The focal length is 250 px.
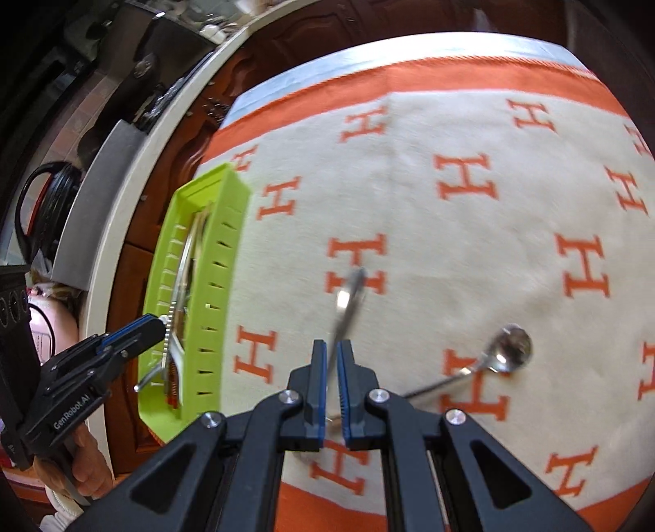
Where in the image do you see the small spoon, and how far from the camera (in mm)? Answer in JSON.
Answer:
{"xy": [512, 348], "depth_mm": 112}

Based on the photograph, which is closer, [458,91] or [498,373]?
[498,373]

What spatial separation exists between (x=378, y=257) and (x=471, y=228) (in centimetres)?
7.0

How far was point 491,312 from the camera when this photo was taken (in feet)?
0.43

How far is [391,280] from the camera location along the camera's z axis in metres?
0.17

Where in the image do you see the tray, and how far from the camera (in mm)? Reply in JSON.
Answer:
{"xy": [221, 266], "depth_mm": 225}

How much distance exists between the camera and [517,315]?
122 mm

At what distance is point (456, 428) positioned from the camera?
0.200ft

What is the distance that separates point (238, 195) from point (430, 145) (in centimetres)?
19.6

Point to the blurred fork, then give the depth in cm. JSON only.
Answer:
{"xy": [346, 303], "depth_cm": 17.8}

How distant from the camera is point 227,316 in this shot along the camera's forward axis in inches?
9.08

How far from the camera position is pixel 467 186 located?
0.16 meters

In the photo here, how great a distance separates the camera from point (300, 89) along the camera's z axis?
292mm

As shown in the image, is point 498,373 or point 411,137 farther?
point 411,137

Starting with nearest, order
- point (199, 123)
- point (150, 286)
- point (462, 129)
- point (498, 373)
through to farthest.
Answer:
point (498, 373)
point (462, 129)
point (150, 286)
point (199, 123)

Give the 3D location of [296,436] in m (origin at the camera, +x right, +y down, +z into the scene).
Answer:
(-0.010, 0.048, 0.066)

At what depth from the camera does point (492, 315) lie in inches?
5.13

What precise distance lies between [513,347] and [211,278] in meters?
0.24

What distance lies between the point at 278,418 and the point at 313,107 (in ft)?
1.08

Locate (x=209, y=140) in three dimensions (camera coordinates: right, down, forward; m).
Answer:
(-0.297, -0.354, 0.500)
